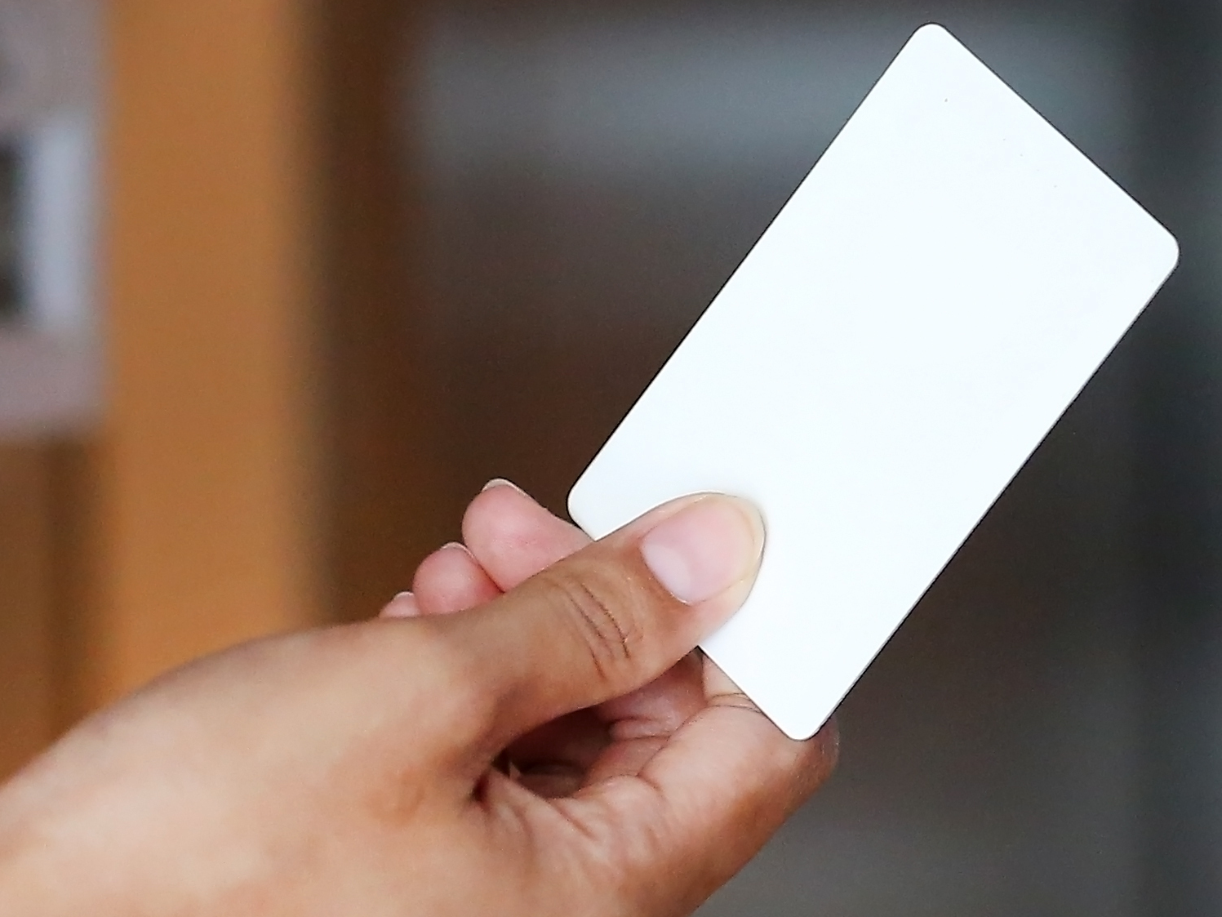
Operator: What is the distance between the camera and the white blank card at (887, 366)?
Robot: about 76.3 cm
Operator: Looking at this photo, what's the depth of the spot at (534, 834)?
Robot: about 73.7 cm
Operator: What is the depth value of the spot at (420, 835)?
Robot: about 72.1 cm
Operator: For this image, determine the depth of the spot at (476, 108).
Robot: about 95.3 cm
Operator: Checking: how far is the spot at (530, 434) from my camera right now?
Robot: about 95.3 cm
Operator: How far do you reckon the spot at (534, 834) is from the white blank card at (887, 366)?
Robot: about 9.0 cm
